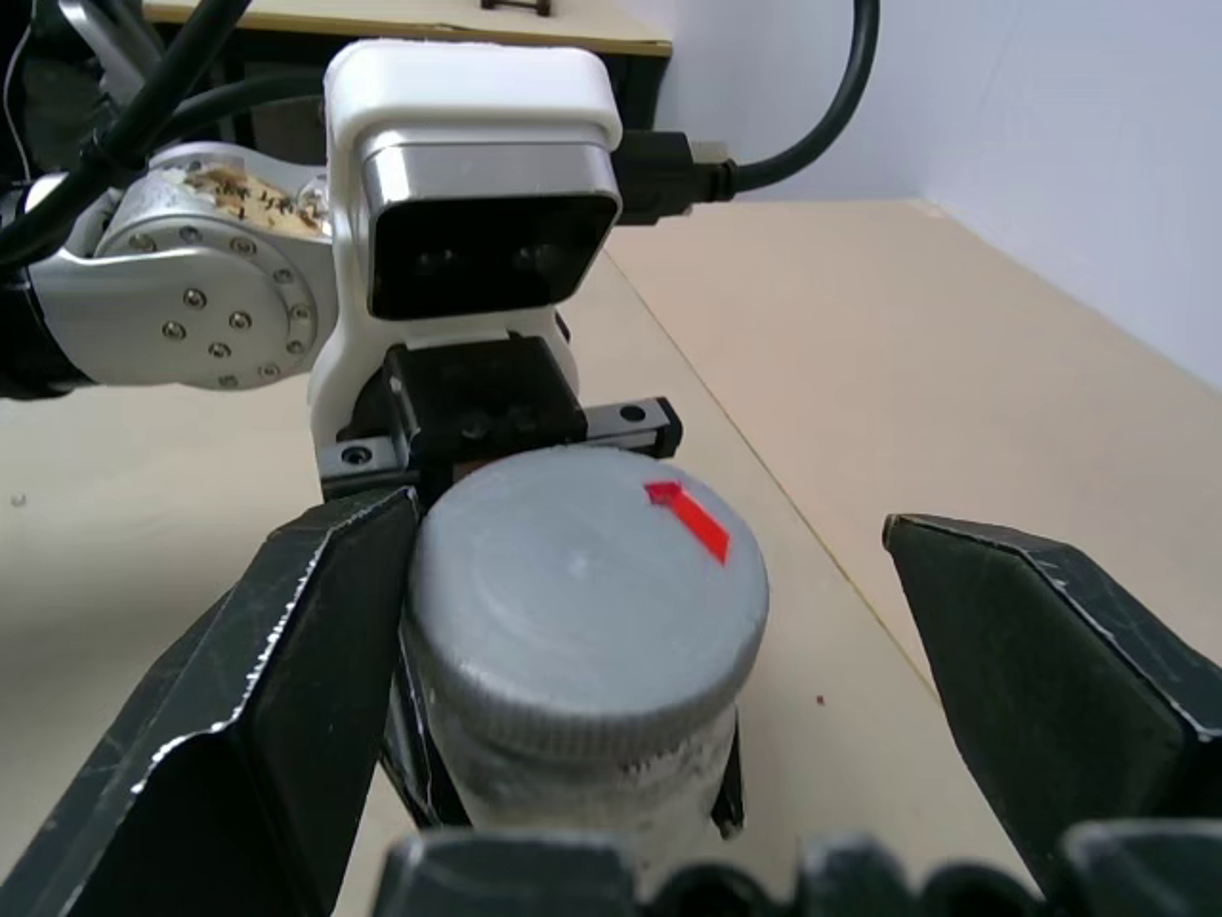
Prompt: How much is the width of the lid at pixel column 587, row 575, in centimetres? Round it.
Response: 4 cm

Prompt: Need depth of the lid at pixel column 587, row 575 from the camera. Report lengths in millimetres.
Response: 96 mm

